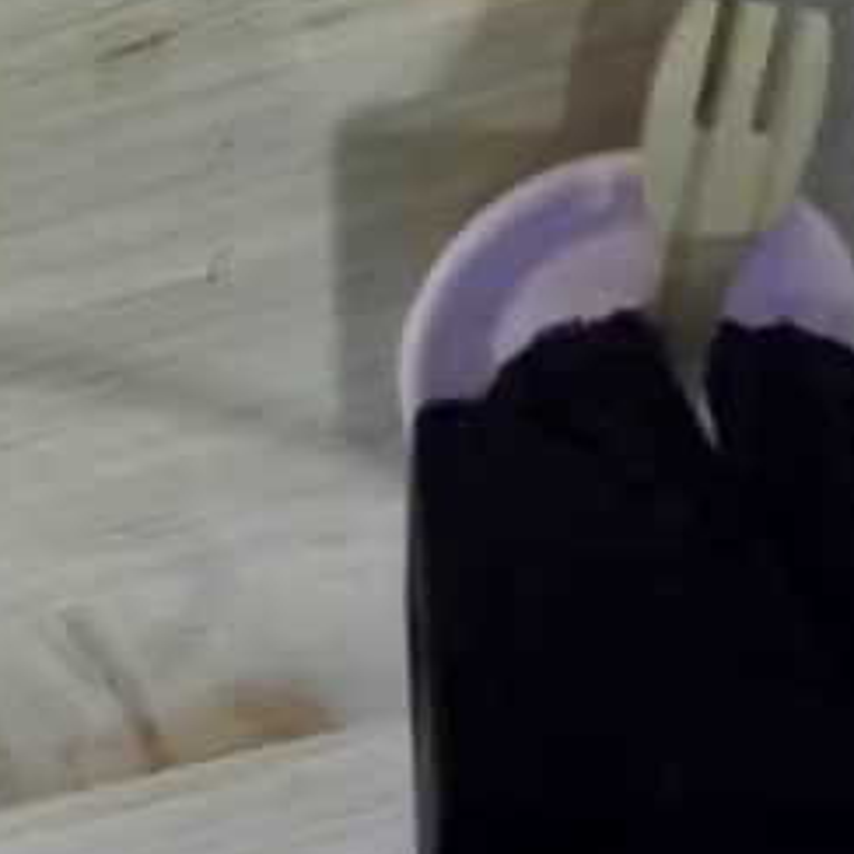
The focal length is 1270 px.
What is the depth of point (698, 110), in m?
0.195
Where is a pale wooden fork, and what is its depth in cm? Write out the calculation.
Position in the image: (740, 82)
Opposite edges: (641, 148), (794, 199)
Size in pixels = √((794 - 641)² + (199 - 148)²) = 161 px
Real size ≈ 2.5 cm
Depth = focal length · real size / size in pixels = 1270 · 2.5 / 161 = 19.7 cm
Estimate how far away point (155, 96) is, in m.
0.200
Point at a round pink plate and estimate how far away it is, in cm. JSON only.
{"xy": [547, 264], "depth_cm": 21.1}
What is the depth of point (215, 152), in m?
0.204
